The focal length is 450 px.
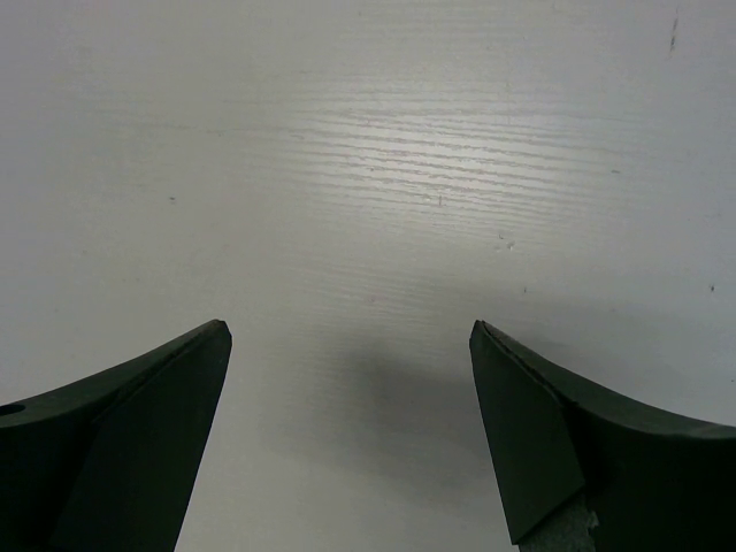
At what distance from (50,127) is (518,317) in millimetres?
289

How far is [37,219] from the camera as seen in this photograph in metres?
0.275

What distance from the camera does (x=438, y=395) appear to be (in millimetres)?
232

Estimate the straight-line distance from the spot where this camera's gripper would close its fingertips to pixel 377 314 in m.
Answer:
0.086

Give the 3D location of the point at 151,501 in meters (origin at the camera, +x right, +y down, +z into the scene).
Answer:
(-0.047, 0.048, 0.097)

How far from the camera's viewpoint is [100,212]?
265 millimetres

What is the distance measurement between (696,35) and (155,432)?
0.253 m

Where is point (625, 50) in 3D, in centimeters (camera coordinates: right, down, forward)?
(11.5, -10.4, 19.9)

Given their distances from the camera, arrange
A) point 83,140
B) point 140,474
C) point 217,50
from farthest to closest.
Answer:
point 83,140
point 217,50
point 140,474

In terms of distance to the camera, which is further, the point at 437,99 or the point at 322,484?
the point at 322,484

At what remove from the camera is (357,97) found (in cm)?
22.6

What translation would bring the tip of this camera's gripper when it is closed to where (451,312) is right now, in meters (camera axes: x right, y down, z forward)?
(0.048, -0.002, 0.077)

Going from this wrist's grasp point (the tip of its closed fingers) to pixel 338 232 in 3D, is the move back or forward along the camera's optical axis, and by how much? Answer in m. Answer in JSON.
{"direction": "forward", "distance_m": 0.086}

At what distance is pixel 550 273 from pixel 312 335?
12.5 centimetres

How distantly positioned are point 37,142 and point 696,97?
35.1 cm

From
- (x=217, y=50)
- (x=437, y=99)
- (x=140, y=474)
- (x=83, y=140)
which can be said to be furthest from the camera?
(x=83, y=140)

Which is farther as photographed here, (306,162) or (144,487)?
(306,162)

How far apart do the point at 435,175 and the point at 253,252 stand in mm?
105

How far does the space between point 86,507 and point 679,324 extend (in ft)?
0.759

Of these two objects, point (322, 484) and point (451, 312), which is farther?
point (322, 484)

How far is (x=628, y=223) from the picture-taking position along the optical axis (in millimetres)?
206

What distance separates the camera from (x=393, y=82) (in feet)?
0.727

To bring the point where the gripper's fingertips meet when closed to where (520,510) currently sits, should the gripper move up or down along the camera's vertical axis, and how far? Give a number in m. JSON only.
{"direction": "down", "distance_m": 0.036}

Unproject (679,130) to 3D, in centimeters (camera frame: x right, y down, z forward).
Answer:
(13.8, -6.8, 19.7)

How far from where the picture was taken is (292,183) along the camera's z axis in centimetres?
23.8

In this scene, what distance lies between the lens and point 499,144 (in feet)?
0.702

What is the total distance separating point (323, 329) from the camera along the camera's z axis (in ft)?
0.794
